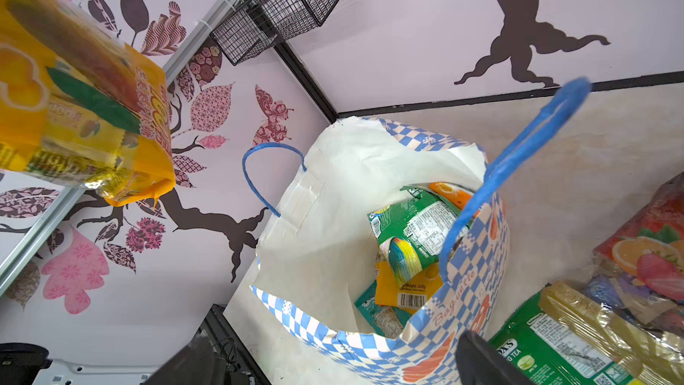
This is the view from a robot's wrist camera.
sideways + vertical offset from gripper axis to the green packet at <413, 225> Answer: 0.113 m to the right, 0.105 m down
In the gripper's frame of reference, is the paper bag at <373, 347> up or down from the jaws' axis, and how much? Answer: 0.085 m down
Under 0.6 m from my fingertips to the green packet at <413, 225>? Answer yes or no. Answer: yes
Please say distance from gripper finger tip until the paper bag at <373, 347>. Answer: 0.109 m
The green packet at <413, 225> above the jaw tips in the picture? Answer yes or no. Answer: yes
